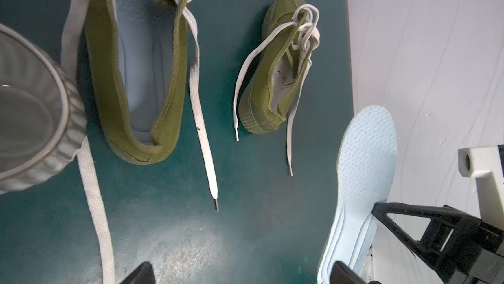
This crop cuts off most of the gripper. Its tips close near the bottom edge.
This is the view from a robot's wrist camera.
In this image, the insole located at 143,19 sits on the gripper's left.
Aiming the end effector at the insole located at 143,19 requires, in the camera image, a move up.
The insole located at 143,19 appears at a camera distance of 9 in.
